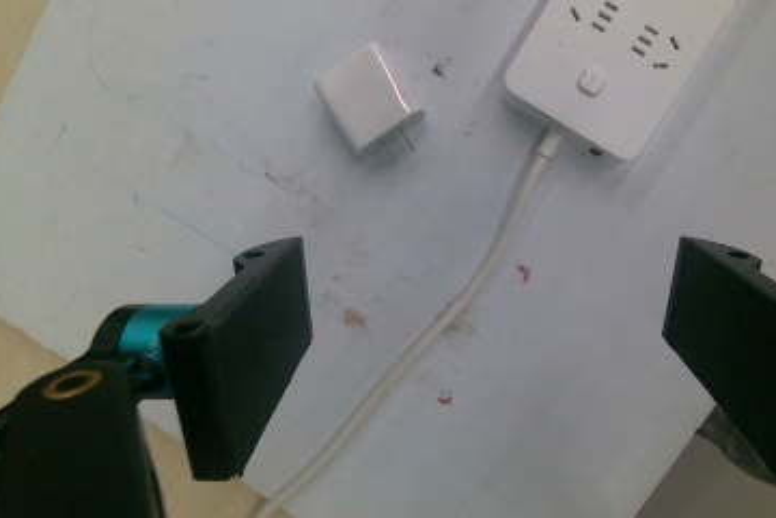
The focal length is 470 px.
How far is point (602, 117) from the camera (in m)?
0.255
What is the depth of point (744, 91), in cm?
27.5
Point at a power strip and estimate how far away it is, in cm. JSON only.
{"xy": [608, 52], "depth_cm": 25.3}
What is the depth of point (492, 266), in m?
0.291
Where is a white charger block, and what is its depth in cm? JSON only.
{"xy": [371, 102], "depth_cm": 26.4}
